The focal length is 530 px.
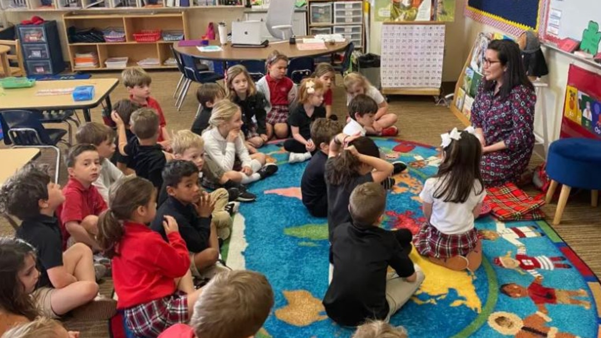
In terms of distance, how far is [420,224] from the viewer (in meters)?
3.27

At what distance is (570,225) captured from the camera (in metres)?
3.24

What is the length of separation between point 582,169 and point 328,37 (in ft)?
11.6

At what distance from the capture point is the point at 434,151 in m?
4.39

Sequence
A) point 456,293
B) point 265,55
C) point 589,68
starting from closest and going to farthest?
point 456,293, point 589,68, point 265,55

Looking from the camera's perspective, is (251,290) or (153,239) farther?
(153,239)

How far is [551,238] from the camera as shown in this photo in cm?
310

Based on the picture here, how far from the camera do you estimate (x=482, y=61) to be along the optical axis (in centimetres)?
508

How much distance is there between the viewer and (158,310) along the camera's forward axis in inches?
86.4

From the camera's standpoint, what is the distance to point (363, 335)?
1363 millimetres

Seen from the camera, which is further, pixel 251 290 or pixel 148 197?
pixel 148 197

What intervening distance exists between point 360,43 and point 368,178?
4849mm

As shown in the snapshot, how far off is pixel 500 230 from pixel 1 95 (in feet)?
12.3

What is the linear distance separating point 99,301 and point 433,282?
1.64 metres

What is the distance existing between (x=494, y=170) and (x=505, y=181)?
0.11m

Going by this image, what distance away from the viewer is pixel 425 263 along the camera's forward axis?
9.41 ft

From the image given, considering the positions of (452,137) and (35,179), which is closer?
(35,179)

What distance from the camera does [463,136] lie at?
8.91ft

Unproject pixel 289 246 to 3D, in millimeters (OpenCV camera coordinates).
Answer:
(-65, 445, 3070)

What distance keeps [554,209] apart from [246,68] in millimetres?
2997

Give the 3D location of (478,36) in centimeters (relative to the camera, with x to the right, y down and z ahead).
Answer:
(180, -134, 538)

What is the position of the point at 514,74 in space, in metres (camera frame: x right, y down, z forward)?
(1.43, -0.63, 3.55)

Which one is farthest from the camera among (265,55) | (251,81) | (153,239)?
(265,55)
